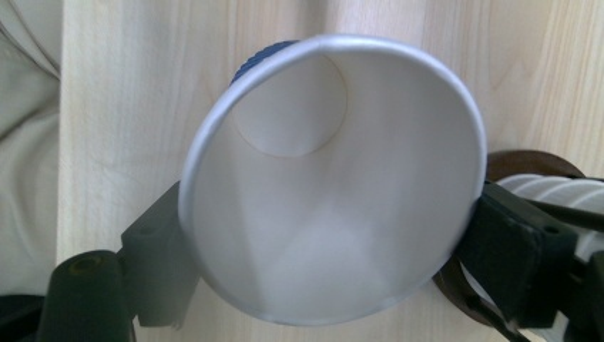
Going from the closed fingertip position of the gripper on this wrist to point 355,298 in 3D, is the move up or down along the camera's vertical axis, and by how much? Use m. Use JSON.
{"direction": "down", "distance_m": 0.028}

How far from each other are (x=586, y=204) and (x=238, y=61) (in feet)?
0.552

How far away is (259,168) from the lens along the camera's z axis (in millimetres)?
133

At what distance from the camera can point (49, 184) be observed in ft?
0.753

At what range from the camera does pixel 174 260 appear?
0.215 feet

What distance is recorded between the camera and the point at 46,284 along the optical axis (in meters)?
0.241

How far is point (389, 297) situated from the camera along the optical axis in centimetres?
8.8

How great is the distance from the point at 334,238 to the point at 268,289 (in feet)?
0.091

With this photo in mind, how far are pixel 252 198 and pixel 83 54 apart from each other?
12.8cm

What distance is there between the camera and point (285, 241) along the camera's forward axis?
9.9 centimetres

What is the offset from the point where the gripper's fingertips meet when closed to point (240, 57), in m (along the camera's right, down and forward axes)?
(-0.041, -0.069, 0.052)

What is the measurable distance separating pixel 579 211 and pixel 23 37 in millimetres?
343

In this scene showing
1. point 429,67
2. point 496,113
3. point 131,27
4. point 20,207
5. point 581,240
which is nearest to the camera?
point 429,67

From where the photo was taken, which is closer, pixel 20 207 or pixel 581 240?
pixel 581 240

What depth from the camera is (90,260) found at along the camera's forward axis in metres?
0.061

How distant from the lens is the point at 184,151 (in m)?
0.167

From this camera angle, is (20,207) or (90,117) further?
(20,207)

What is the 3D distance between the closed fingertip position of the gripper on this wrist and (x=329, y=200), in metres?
0.006

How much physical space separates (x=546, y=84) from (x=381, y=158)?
0.151 meters

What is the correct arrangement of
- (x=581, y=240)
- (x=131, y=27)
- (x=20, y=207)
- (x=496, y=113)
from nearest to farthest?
(x=581, y=240)
(x=131, y=27)
(x=496, y=113)
(x=20, y=207)

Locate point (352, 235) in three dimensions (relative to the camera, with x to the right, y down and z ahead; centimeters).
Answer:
(1.7, 2.1, 10.1)

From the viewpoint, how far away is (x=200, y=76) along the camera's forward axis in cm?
16.4

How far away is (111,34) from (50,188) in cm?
14.2

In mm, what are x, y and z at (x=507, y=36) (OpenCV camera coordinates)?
(119, -78, 176)

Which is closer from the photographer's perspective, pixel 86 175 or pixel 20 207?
pixel 86 175

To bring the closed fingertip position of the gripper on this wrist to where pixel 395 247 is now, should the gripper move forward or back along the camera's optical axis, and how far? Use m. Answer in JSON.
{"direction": "back", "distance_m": 0.019}

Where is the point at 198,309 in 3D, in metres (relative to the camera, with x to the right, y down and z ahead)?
(-0.059, 0.079, 0.177)
